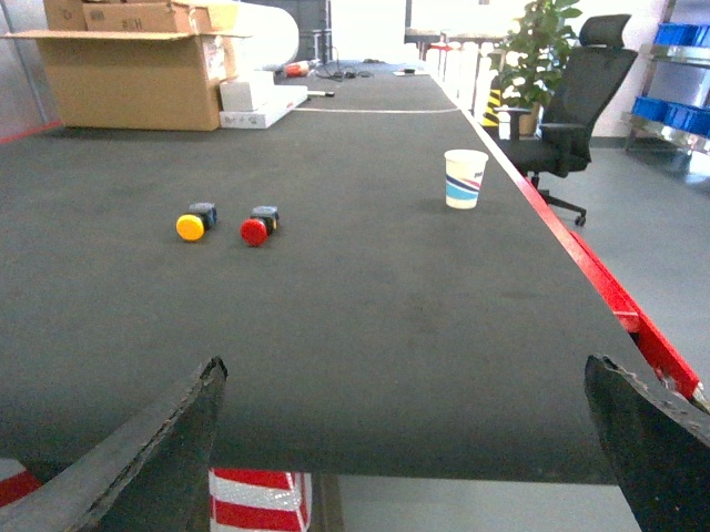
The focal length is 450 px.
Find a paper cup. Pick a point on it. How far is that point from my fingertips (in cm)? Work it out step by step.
Where the fingertips would meet: pixel (402, 376), depth ≈ 10.1 cm
Paper cup: pixel (464, 163), depth ≈ 75.7 cm
Forward = object depth - fingertip depth = 75.7 - 10.1 = 65.6 cm
Right of the fingertips ≈ 16.4 cm
Down from the fingertips ≈ -21.4 cm
Total distance = √(forward² + right² + down²) = √(65.6² + 16.4² + (-21.4)²) = 70.9 cm
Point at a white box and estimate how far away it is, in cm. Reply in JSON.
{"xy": [286, 96], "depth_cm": 153.9}
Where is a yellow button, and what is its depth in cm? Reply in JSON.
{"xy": [191, 227], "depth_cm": 65.3}
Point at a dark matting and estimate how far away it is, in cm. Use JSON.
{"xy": [403, 335], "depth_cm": 47.8}
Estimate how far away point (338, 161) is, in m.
1.035
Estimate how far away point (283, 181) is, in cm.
91.8
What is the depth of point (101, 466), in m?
0.067
